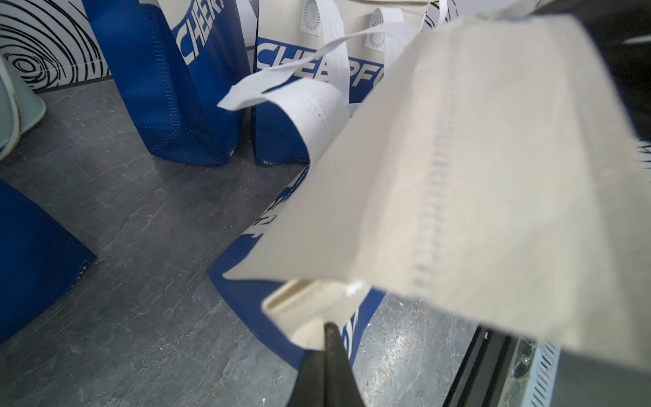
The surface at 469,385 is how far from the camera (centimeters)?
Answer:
About 32.9 centimeters from the camera.
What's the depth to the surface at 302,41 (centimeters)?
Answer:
Close to 26.1 centimeters.
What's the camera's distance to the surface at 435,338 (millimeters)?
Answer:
346 millimeters from the camera.
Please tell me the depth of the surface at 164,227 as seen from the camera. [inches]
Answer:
12.2 inches from the camera.
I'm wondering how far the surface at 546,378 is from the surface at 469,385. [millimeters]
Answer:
Straight line: 152 millimeters.
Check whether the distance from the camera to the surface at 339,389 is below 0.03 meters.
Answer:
No
